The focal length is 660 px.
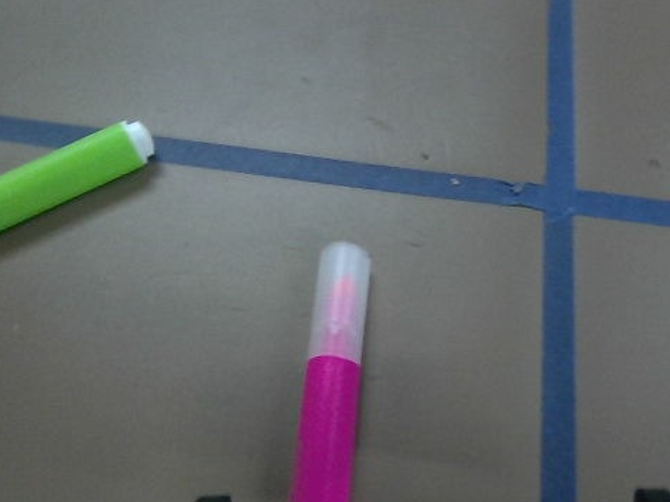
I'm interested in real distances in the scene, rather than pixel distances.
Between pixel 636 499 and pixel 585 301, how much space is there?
7.5 centimetres

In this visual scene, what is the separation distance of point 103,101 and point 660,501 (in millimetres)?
212

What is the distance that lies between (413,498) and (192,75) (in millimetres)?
164

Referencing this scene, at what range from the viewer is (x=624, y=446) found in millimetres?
180

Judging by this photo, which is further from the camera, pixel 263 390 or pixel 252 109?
pixel 252 109

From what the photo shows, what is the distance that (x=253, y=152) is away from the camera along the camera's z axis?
0.750ft

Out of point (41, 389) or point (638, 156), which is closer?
point (41, 389)

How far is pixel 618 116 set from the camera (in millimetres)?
231

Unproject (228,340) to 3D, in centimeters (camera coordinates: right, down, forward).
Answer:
(-3.2, 2.7, 19.9)

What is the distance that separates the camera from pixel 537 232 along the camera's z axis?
0.694 feet

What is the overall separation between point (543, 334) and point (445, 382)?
0.034 m

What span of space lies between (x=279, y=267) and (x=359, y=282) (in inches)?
1.09

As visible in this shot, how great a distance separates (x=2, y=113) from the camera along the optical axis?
23.9 centimetres

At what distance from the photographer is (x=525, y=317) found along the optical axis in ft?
0.652

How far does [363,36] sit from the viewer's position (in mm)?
251

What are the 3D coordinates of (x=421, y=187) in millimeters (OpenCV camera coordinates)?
(29, -21, 220)

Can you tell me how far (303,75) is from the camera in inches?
9.56

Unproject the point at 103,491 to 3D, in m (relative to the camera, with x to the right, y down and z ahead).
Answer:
(-0.063, 0.065, 0.181)

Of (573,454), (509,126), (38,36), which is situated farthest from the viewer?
(38,36)

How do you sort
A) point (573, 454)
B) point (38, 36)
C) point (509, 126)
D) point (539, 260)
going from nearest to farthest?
point (573, 454) < point (539, 260) < point (509, 126) < point (38, 36)

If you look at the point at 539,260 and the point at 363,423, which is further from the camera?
the point at 539,260

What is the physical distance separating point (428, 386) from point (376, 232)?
2.09 inches

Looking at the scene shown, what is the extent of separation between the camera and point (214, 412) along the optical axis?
190 millimetres
